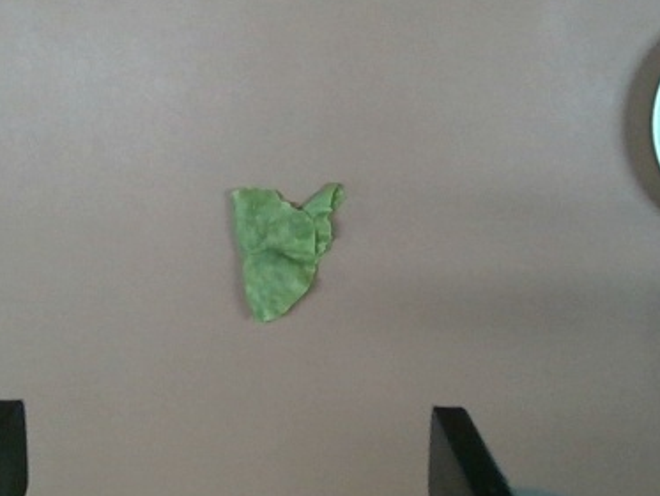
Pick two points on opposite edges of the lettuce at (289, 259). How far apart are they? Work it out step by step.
Real span ≈ 9.4 cm
Edges: (286, 201), (292, 307)
Span in the image = √((292 − 286)² + (307 − 201)²) = 106 px
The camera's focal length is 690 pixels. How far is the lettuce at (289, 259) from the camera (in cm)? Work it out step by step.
Distance = focal length × real span ÷ span in the image = 690 × 9.4 ÷ 106 = 61.2 cm
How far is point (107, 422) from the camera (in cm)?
62.7
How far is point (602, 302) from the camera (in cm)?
60.7
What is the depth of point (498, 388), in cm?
61.4
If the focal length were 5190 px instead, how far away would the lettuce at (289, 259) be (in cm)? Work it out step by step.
Distance = focal length × real span ÷ span in the image = 5190 × 9.4 ÷ 106 = 460.2 cm
